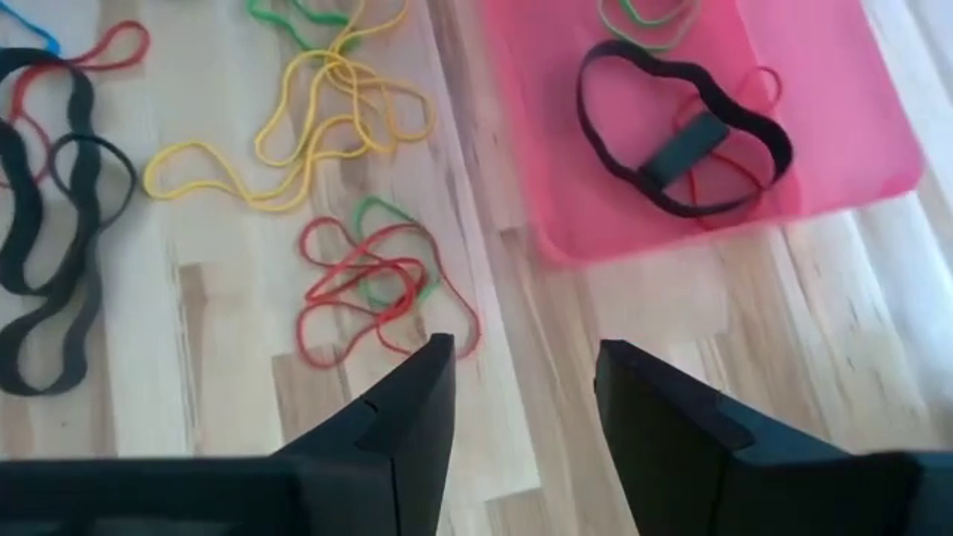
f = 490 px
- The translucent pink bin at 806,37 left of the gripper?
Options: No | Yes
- No
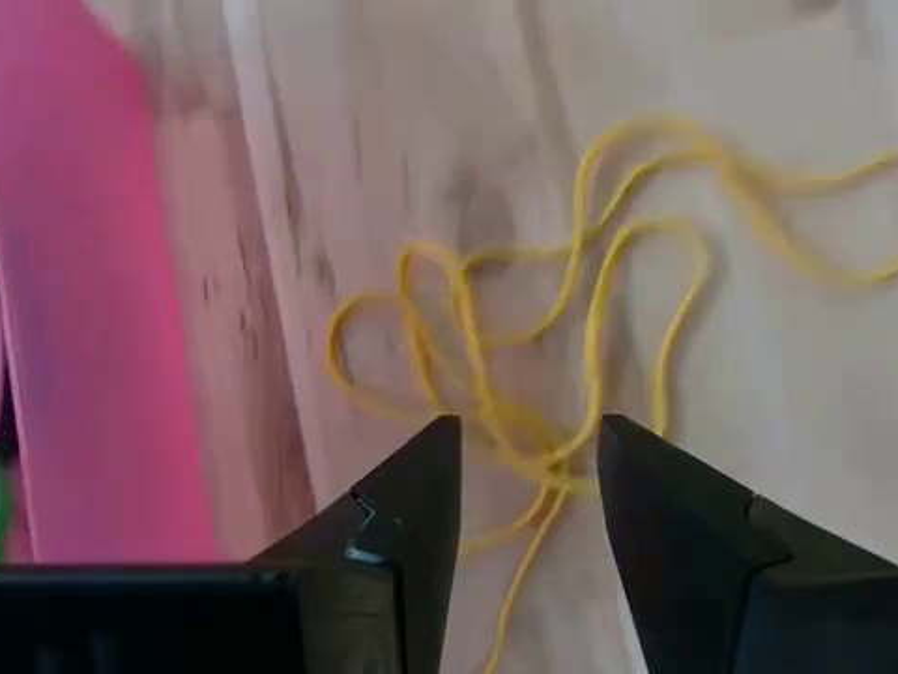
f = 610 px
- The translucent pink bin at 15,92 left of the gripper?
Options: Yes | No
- Yes
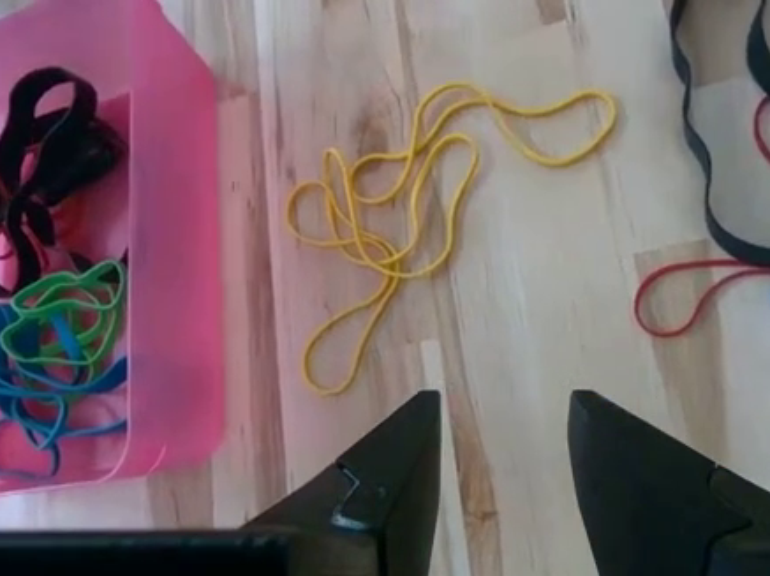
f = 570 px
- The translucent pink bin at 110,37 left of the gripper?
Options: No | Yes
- Yes
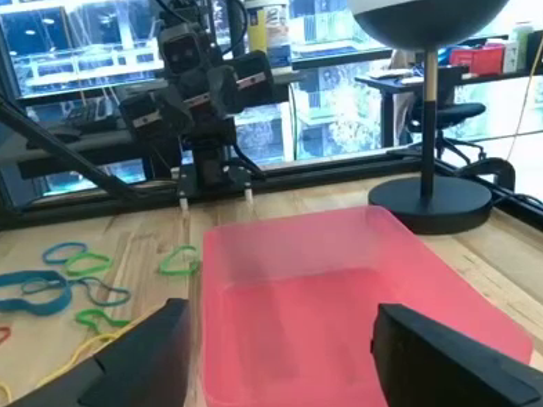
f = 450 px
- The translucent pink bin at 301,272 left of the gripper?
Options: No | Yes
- No
